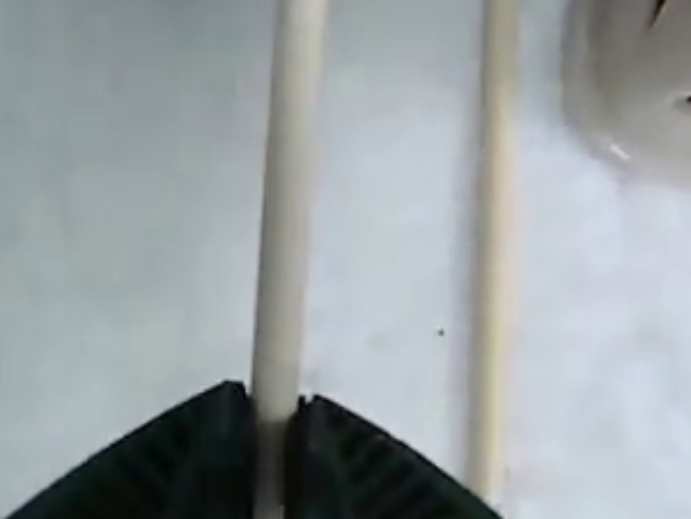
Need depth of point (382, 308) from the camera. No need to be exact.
~0.20 metres.
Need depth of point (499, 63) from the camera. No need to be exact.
~0.21 metres.
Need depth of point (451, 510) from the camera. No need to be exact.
~0.11 metres.
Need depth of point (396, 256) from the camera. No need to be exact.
~0.21 metres.
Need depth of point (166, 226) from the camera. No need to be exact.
~0.20 metres.
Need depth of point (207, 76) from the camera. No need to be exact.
~0.20 metres.
